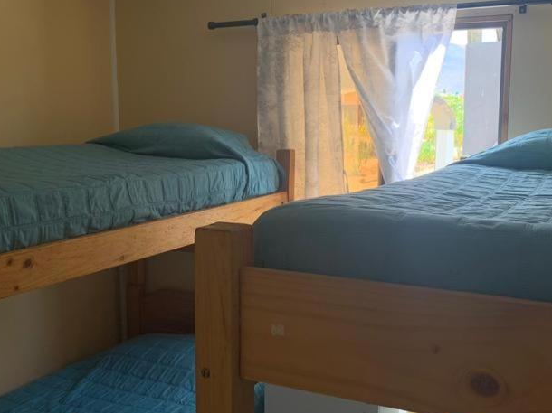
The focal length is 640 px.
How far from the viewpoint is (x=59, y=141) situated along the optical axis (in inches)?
134

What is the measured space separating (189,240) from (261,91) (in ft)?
3.64

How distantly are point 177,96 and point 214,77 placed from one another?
0.25m

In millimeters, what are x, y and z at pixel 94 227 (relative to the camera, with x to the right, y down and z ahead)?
(-575, 66, 2018)

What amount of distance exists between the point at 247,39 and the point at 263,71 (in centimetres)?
27

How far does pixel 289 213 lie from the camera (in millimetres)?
1028

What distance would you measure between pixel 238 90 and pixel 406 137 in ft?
3.22

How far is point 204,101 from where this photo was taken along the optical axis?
3.51 m

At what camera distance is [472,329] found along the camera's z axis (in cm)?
83

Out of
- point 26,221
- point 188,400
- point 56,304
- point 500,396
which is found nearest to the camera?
point 500,396

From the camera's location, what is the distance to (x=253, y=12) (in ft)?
10.9

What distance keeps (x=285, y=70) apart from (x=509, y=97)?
1.04m

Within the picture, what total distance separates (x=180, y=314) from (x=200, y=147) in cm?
112

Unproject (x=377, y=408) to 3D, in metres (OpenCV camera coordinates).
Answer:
(0.39, 0.78, 2.46)

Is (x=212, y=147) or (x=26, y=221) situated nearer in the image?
(x=26, y=221)

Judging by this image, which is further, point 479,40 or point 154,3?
point 154,3

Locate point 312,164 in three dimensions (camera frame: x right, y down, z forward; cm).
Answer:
(18, -20, 314)

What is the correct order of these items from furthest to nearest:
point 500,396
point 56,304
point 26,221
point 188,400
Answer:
point 56,304 > point 188,400 > point 26,221 > point 500,396

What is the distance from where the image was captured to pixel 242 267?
97cm

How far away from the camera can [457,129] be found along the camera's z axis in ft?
9.85

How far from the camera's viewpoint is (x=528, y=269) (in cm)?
85

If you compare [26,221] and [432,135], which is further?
[432,135]

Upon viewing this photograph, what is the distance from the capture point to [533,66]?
2781 millimetres
